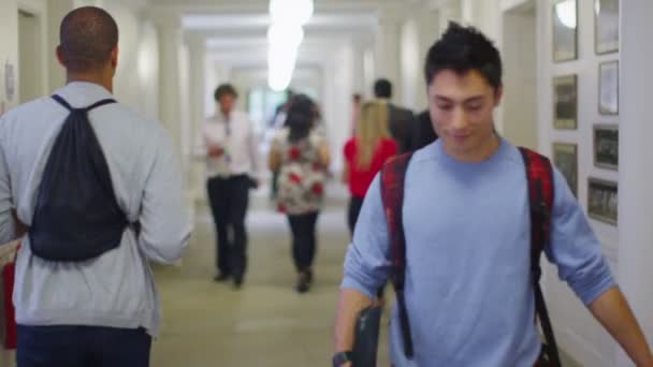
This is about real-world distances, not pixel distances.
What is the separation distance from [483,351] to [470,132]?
1.49 feet

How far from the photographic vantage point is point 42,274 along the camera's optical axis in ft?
8.51

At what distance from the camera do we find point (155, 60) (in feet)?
36.7

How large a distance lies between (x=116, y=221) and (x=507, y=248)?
107cm

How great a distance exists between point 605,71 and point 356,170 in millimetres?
2214

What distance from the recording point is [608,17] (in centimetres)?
492

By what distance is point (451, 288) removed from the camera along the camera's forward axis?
2096 millimetres

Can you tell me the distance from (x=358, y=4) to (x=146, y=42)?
2466 mm

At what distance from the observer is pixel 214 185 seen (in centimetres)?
803

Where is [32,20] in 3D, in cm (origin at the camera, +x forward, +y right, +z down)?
(579, -167, -93)

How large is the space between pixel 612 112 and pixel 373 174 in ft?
7.06

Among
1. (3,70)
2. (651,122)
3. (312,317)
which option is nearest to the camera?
(651,122)

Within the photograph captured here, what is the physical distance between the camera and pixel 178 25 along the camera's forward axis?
11.6 meters

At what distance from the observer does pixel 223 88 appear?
8.06 meters

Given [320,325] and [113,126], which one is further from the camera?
[320,325]

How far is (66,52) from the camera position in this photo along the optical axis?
2.68 m

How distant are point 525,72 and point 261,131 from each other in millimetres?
29826

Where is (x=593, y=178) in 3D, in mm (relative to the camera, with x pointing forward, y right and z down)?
(5242, 1375, -25)

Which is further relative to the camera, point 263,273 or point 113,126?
point 263,273

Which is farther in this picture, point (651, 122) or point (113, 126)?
point (651, 122)

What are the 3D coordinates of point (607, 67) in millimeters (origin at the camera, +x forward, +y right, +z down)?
(4965, 1370, -569)

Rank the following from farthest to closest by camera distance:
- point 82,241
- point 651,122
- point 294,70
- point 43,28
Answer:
point 294,70
point 43,28
point 651,122
point 82,241

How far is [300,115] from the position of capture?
7.44 m
